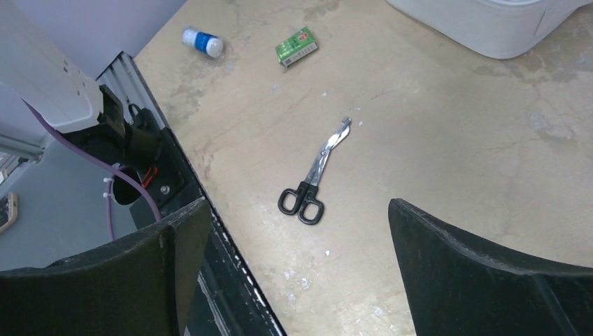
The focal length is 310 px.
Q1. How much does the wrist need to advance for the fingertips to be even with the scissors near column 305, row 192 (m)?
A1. 0.141 m

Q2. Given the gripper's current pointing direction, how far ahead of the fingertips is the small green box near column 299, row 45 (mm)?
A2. 334 mm

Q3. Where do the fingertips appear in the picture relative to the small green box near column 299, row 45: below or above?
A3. below

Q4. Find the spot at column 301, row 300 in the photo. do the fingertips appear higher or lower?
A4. higher

